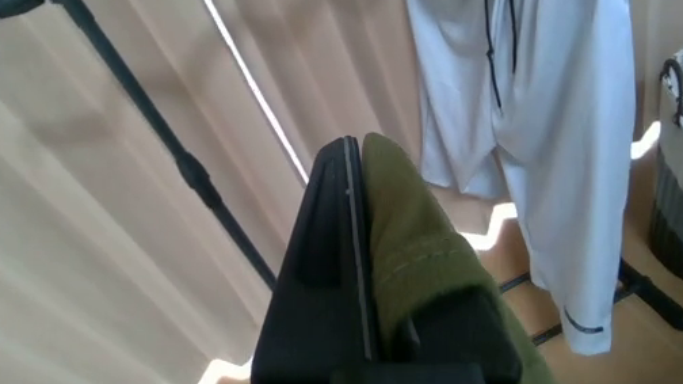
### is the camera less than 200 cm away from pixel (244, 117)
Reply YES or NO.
YES

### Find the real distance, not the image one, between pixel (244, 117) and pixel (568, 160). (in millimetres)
roughly 643 mm

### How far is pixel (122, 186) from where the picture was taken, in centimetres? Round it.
roughly 99 cm

